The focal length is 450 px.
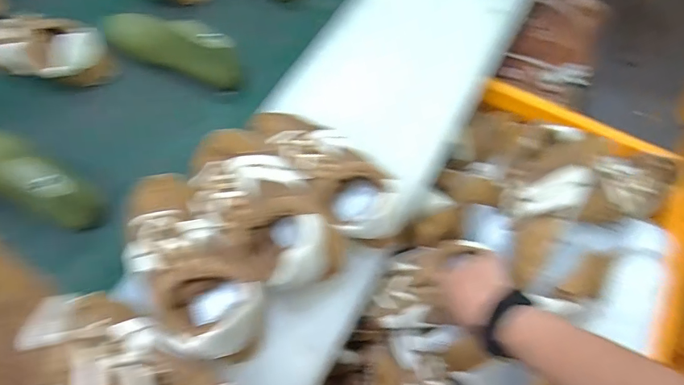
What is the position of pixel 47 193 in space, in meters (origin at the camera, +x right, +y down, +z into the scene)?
(-0.349, 0.001, 0.529)

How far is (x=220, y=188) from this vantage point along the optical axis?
0.497 metres

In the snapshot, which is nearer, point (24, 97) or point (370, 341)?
point (370, 341)

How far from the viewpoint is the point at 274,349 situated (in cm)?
48.7

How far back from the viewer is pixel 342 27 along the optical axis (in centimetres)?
74.3

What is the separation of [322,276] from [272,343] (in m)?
0.100

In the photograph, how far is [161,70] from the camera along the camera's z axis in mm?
708

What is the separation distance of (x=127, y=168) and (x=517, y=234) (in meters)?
0.576

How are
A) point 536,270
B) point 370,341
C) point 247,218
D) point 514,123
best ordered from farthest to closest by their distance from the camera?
point 514,123 > point 370,341 > point 536,270 > point 247,218

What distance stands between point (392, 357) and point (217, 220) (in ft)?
0.913

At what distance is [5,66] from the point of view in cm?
65.9

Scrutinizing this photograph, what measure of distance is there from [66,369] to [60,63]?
2.052 ft

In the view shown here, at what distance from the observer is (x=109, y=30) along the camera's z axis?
0.681 meters

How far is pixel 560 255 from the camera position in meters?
0.545

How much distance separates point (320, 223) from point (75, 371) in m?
0.279

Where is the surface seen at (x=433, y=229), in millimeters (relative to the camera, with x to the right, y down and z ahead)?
(125, 51, 621)

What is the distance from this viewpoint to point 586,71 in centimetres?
82.7

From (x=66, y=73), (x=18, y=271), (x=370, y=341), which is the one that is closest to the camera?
(x=18, y=271)

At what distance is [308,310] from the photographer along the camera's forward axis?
512 millimetres

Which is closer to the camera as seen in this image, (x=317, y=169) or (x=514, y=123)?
(x=317, y=169)

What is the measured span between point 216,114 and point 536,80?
58.0cm

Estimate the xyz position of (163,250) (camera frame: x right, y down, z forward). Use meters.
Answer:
(-0.193, 0.063, 0.488)
